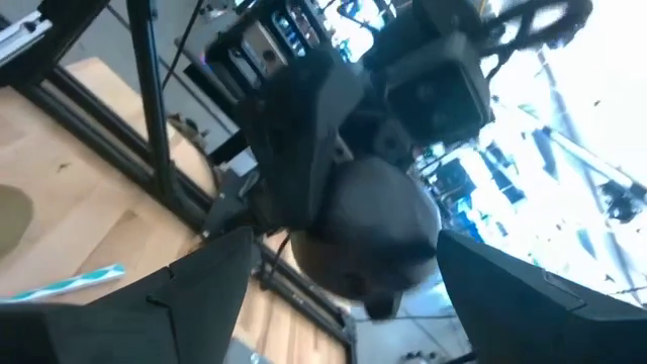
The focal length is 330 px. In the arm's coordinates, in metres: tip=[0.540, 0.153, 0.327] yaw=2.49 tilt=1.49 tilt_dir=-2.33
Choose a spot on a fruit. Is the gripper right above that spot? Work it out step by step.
Fruit: pixel (374, 238)
Spot straight below the gripper: below the image
Offset right in the image ≈ 0.009 m
Offset up in the image ≈ 0.007 m
Image right, in the arm's axes = (cos(yaw), sin(yaw)) = (cos(2.49), sin(2.49)) = (-0.795, 0.606)
Image up, in the arm's axes = (-sin(yaw), cos(yaw)) = (-0.606, -0.795)
Move = offset right × image right + offset up × image up = 0.009 × (-0.795, 0.606) + 0.007 × (-0.606, -0.795) = (-0.011, 0.000) m
New position = tip + move = (0.540, 0.153) + (-0.011, 0.000) = (0.529, 0.153) m
Length of the move = √((-0.011)² + 0.000²) = 0.011 m
Lined up (within 0.02 m)? 0.011 < 0.02, so yes
